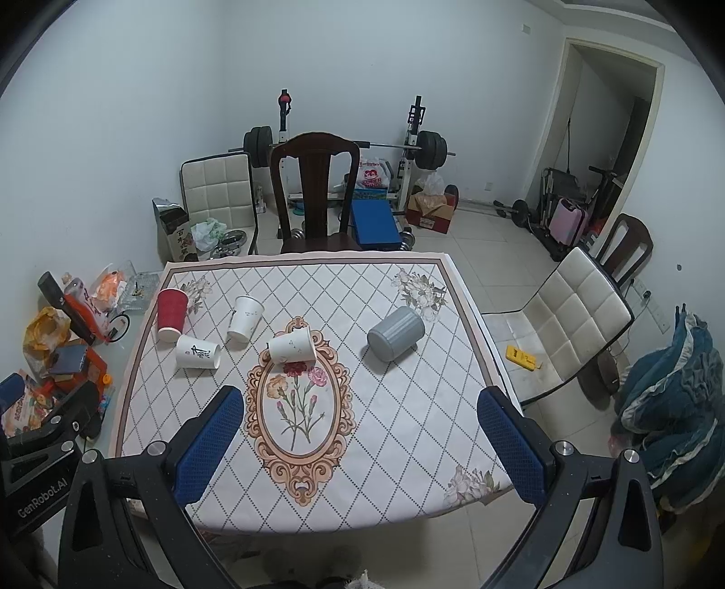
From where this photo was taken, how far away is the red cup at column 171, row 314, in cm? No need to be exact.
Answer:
About 54cm
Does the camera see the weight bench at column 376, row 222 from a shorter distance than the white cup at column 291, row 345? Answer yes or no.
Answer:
No
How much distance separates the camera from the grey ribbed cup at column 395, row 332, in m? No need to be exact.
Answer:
About 0.55m
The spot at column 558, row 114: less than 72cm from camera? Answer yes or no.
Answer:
No
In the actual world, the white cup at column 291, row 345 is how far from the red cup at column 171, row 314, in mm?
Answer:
About 309mm
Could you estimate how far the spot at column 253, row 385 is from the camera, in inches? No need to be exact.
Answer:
About 20in
